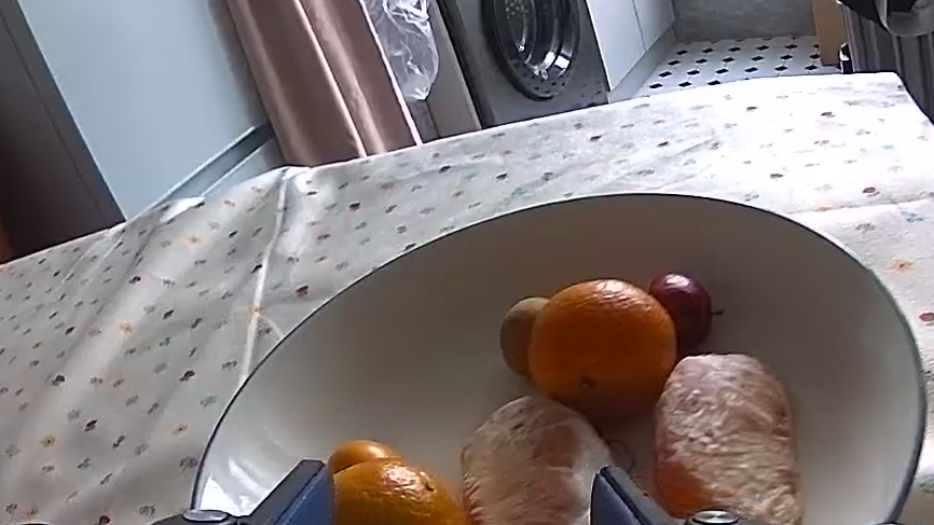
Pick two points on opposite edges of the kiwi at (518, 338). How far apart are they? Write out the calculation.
Real span ≈ 2.4 cm
Edges: (511, 370), (527, 298)
Span in the image = √((527 − 511)² + (370 − 298)²) = 74 px
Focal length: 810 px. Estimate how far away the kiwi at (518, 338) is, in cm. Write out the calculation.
Distance from the camera = focal length × real span ÷ span in the image = 810 × 2.4 ÷ 74 = 26.3 cm
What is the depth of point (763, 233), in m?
0.243
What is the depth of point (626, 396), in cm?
22.3
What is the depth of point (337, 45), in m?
1.282
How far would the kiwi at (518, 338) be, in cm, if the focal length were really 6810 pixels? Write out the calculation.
Distance from the camera = focal length × real span ÷ span in the image = 6810 × 2.4 ÷ 74 = 220.9 cm
